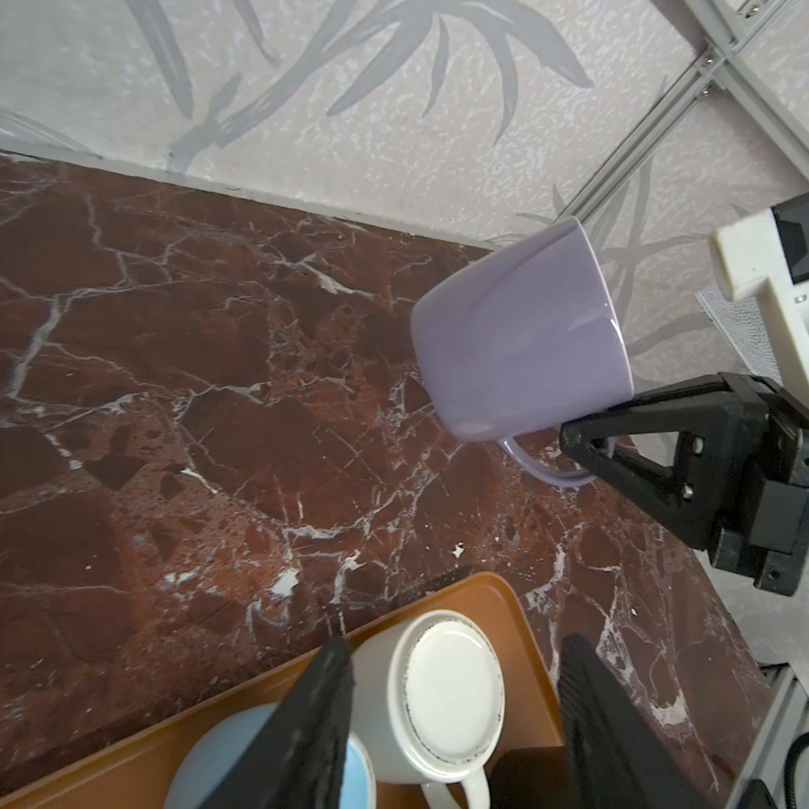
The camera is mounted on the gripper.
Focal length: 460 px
To bring the brown tray at pixel (123, 776) to the lilac ceramic mug at pixel (519, 344), is the motion to the right or to the left in the image? Right
If you start at the brown tray at pixel (123, 776) and move toward the lilac ceramic mug at pixel (519, 344) in the picture, do you go down or up? Up
Keeping the brown tray at pixel (123, 776) where it is, which way must the white mug at pixel (429, 678) be moved to reach it, right or left? Left
With the lilac ceramic mug at pixel (519, 344) as the fixed target, is the white mug at pixel (429, 678) moved down or up in the image? Up
